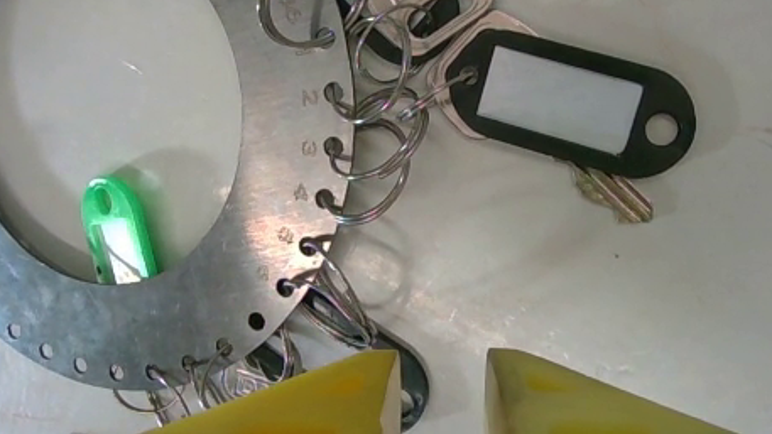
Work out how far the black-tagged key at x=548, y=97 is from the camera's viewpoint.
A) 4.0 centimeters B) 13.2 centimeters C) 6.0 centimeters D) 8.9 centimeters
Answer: B
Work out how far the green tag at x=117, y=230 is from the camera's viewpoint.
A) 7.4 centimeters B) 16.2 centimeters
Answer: B
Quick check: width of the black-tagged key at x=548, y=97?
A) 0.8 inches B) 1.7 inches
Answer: A
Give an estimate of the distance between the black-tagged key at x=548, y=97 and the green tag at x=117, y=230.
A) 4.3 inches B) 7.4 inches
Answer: A
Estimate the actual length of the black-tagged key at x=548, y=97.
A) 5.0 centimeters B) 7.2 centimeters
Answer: A
